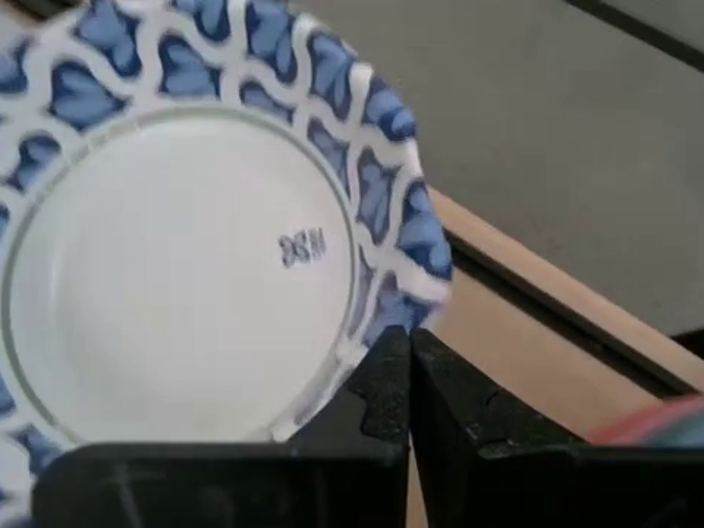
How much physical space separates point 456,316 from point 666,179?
4.482ft

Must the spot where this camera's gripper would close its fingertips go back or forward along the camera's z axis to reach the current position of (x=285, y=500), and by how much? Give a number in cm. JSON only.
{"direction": "back", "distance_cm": 7.3}

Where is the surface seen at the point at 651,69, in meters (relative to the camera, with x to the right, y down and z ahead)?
(0.933, -0.604, 1.437)

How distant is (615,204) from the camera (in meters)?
1.246

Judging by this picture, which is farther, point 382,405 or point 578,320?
point 578,320

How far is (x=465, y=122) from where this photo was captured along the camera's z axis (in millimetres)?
1322

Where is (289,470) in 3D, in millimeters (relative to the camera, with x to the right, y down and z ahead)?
(-5, 15, 34)

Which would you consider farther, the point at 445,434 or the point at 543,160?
the point at 543,160

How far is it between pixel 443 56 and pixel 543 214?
1.887ft

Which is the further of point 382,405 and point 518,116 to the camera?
point 518,116

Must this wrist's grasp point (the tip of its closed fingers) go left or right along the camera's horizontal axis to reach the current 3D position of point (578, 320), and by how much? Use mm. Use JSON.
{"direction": "right", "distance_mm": 103}

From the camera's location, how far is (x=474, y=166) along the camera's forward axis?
1.265 meters

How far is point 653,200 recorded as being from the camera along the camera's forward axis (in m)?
1.258

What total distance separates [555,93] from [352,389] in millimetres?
1532

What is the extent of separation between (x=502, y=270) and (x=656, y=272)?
45.51 inches

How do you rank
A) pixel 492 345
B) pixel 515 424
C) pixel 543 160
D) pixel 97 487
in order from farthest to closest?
pixel 543 160 → pixel 492 345 → pixel 515 424 → pixel 97 487

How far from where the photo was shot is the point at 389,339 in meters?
0.096

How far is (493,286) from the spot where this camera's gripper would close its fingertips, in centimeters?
14.4

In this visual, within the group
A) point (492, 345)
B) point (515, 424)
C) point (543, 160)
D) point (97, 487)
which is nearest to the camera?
point (97, 487)

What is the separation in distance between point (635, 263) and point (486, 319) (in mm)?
1158

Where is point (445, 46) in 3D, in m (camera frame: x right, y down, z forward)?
(0.285, -0.663, 1.428)

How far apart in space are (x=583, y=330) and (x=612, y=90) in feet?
4.763

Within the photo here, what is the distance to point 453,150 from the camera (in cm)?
128.2

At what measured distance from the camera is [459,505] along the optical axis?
0.065m

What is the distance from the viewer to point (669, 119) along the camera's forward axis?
1365 millimetres

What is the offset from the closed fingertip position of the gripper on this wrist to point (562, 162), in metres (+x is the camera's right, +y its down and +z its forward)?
(0.569, -0.300, 1.179)

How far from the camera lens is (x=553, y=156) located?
50.96 inches
